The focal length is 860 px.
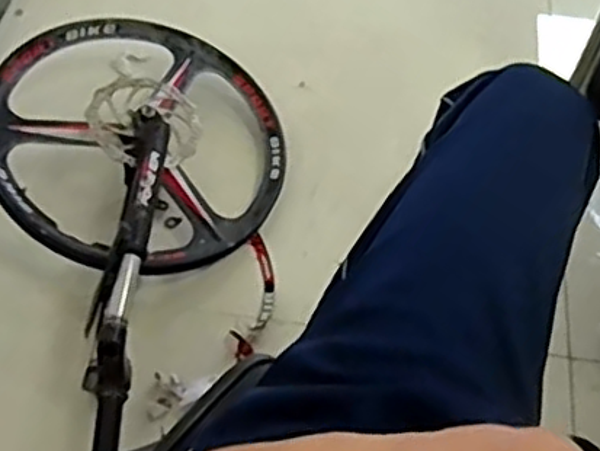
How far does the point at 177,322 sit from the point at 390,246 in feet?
2.05

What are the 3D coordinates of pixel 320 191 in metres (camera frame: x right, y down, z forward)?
(0.032, -0.051, 1.264)

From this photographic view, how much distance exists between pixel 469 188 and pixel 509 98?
0.09m

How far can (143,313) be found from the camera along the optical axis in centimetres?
114.6

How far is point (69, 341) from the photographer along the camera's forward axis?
110.0cm

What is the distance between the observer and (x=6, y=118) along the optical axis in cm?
115.7

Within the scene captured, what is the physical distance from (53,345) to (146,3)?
673mm

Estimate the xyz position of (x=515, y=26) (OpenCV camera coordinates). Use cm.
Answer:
(36.9, -34.0, 143.1)

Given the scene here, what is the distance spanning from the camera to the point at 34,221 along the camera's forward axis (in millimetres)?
1088

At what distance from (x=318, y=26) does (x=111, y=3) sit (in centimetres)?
36.8

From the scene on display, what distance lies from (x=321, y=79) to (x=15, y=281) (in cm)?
56.2

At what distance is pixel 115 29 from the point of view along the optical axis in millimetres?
1283

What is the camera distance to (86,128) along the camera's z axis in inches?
45.44

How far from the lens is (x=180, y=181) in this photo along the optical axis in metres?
1.16

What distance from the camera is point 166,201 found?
1.22m

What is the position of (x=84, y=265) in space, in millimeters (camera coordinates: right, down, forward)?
(-270, 49, 1113)

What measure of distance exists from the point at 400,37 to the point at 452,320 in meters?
1.00

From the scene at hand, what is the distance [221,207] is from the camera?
1.20 m
